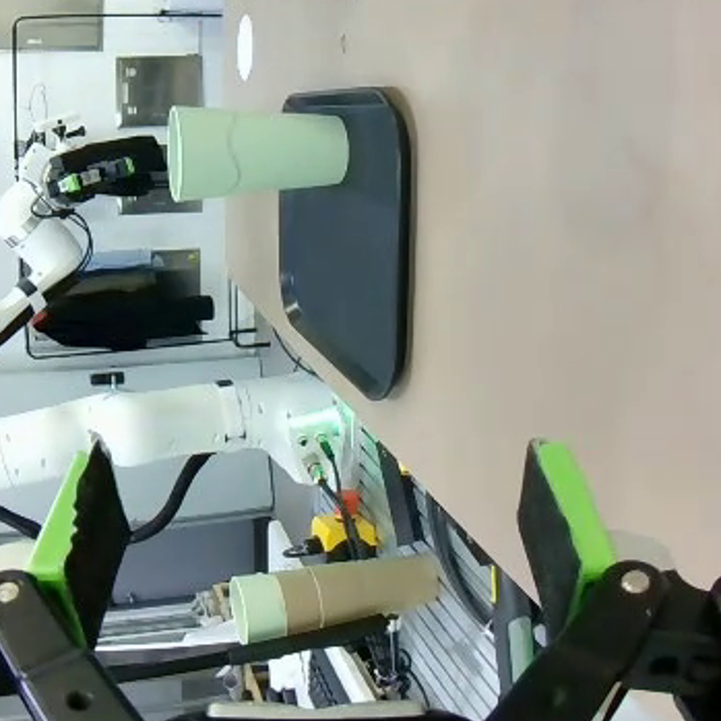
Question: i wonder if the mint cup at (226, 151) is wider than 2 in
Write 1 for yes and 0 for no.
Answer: 1

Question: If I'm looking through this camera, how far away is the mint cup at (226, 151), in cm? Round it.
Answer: 64 cm

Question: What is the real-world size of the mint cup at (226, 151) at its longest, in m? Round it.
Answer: 0.16 m

